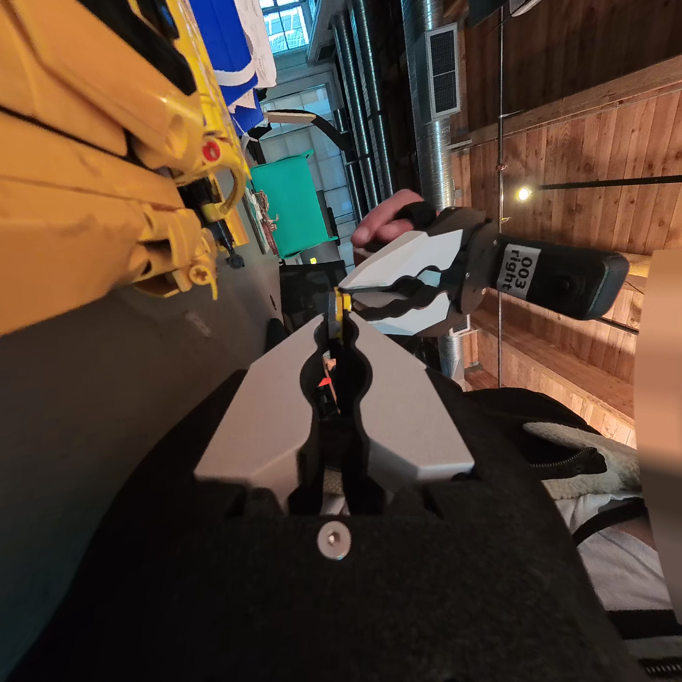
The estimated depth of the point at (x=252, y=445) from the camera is 7 centimeters.
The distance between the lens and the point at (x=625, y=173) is 221 centimeters.
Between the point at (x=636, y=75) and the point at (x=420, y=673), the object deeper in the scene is the point at (x=636, y=75).
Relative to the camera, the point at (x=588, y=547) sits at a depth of 26 centimeters.
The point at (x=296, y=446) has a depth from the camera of 7 centimeters.
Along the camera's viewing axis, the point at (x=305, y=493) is 23 centimeters out.
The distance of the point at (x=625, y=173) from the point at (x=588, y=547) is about 315 centimeters.
